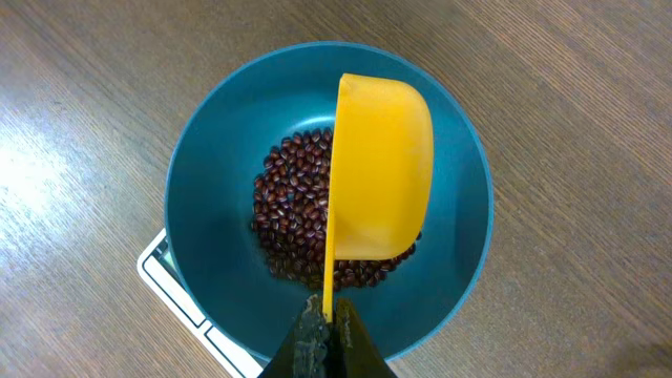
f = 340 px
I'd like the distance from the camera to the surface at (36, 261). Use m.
0.290 m.

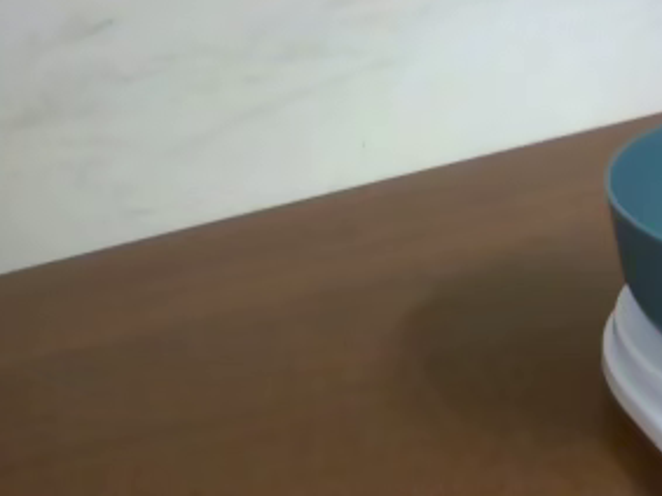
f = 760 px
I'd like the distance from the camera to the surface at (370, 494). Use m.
0.328 m.

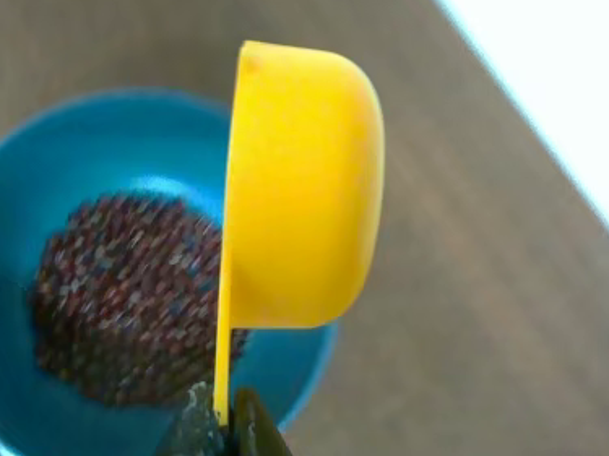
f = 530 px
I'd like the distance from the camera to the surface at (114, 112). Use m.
0.236 m.

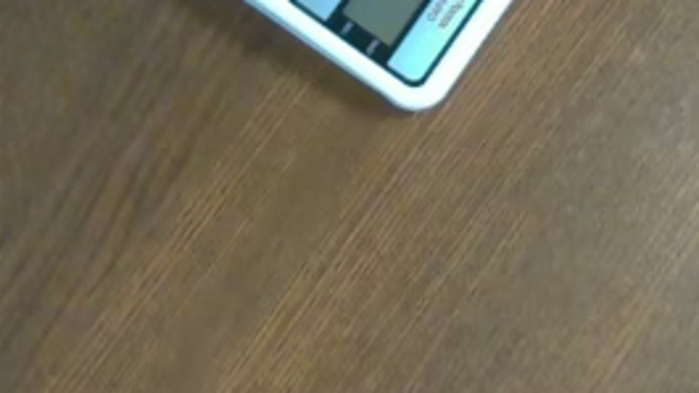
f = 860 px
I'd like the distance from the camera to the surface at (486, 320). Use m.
0.296 m.

